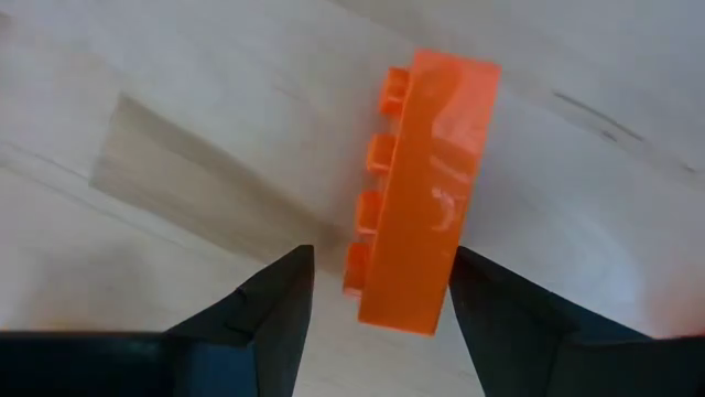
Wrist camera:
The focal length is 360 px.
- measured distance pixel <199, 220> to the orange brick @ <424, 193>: 76 mm.
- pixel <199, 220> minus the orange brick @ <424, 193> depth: 33 mm.
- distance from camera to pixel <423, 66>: 81 mm.
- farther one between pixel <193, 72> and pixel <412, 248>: Pixel <193, 72>.
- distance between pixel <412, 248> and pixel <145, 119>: 93 mm.
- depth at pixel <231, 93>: 112 mm.
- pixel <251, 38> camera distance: 110 mm.
